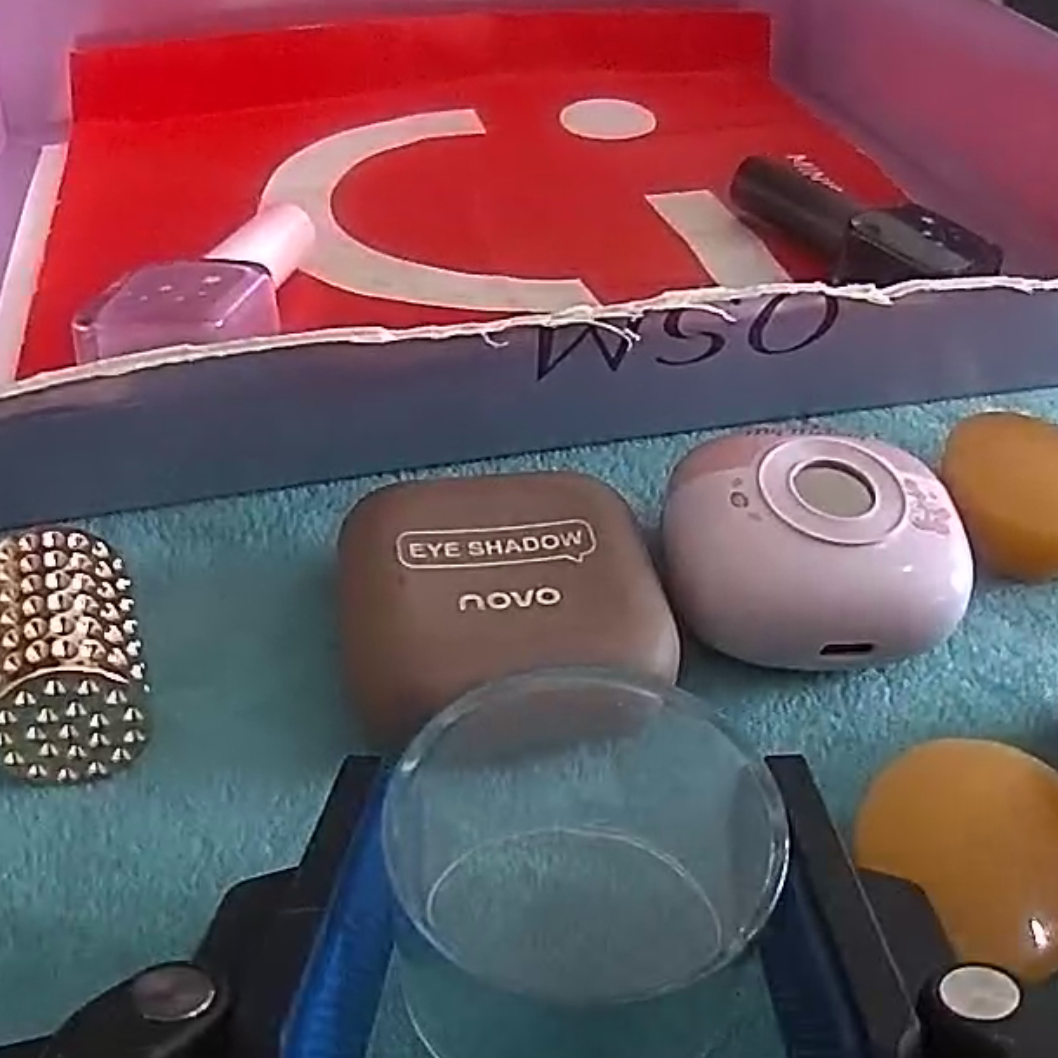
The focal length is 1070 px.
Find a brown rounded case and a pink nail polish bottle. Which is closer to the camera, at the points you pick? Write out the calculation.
Brown rounded case: pixel (475, 577), depth ≈ 15.4 cm
Pink nail polish bottle: pixel (224, 296), depth ≈ 19.7 cm
Depths: 15.4 < 19.7
Closer: brown rounded case
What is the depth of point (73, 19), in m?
0.300
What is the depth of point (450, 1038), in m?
0.100
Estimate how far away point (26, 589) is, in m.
0.137
